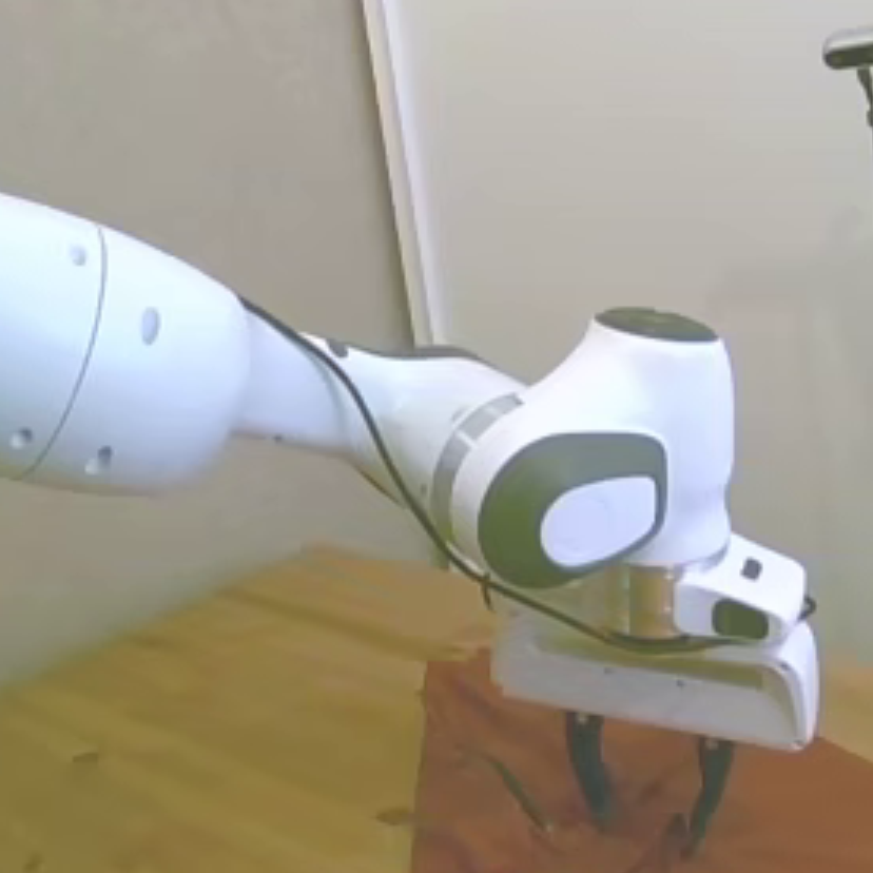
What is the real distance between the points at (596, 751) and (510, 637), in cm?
9.3
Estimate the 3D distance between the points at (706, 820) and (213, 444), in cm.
42.5
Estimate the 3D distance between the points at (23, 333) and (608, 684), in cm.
42.9
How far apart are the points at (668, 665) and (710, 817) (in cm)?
10.9
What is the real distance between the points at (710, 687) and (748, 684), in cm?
2.3
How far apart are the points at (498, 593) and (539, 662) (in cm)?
4.9
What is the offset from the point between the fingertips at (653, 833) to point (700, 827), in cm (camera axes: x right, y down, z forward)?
2.6, -1.4, -2.9
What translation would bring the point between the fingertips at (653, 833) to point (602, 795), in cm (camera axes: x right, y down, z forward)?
-3.3, -2.7, -0.9
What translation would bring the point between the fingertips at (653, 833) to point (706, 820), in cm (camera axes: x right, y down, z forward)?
2.9, -1.9, -3.2
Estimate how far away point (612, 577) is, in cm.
70.5
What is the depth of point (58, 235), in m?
0.481
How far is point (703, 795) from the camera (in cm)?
77.1
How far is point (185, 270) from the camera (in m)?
0.512
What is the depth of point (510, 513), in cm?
61.6
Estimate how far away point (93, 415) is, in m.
0.479
